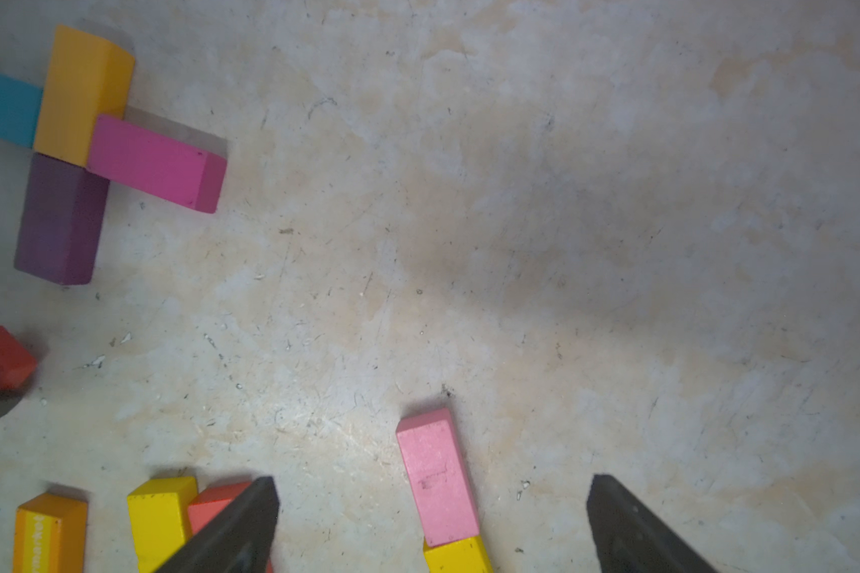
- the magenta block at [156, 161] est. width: 2.7 cm.
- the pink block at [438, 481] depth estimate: 17.1 cm.
